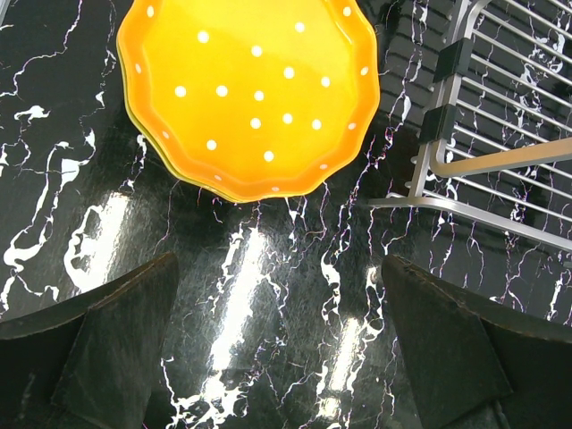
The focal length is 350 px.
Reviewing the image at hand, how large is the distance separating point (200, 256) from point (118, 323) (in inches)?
8.50

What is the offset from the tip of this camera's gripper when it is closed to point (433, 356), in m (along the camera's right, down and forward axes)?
(0.044, 0.020, -0.050)

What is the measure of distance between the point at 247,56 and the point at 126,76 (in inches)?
3.53

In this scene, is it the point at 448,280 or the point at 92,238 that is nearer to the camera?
the point at 92,238

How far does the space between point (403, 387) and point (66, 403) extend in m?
0.381

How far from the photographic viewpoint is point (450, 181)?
384 millimetres

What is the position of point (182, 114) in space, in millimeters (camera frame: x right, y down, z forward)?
(-77, -76, 255)

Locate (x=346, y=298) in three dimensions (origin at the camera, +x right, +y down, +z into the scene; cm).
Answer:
(6.0, 8.2, 35.2)

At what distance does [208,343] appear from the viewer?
0.313 meters

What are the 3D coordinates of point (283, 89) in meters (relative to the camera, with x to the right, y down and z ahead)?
(-0.003, -0.102, 0.277)

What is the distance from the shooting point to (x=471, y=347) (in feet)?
0.260

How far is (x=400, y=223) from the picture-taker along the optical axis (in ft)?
1.205

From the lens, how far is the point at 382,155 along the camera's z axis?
0.357m

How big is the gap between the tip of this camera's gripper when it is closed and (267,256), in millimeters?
178

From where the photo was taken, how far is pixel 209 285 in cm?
31.1

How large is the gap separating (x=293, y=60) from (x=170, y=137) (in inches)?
4.56

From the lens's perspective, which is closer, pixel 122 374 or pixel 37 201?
pixel 122 374

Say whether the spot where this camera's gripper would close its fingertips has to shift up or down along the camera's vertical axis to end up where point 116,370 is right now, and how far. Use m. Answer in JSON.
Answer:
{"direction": "down", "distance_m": 0.022}

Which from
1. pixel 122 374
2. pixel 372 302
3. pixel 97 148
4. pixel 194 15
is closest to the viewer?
pixel 122 374

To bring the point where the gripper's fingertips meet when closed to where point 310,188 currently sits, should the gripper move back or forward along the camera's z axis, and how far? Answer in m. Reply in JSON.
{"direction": "forward", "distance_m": 0.126}

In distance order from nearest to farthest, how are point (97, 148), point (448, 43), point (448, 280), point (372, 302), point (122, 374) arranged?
point (122, 374) → point (97, 148) → point (448, 43) → point (372, 302) → point (448, 280)

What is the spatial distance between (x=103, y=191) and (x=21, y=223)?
0.208 ft

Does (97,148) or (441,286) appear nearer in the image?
(441,286)

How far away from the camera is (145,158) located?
29.0cm

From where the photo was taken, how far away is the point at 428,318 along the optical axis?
10.2 cm

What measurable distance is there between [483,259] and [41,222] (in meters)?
0.443

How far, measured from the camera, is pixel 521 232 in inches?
11.49
